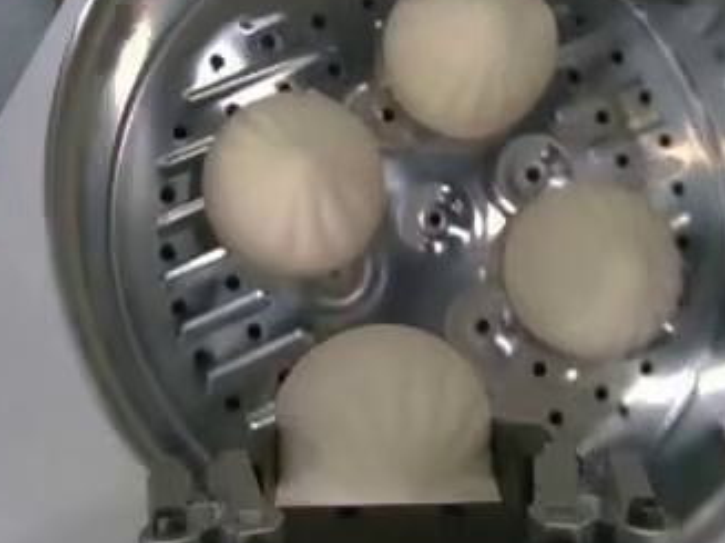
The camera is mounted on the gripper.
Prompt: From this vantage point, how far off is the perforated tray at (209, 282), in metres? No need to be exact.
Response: I'd say 0.32 metres.

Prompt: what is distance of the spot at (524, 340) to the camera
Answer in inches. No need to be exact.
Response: 13 inches, roughly.

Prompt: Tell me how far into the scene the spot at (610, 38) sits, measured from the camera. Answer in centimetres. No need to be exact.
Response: Approximately 35 centimetres.

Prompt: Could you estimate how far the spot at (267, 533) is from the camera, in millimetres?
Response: About 151 millimetres from the camera.

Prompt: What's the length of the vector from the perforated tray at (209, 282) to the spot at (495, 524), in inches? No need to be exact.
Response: Looks like 7 inches.

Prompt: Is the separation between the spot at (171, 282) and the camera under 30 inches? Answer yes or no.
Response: Yes

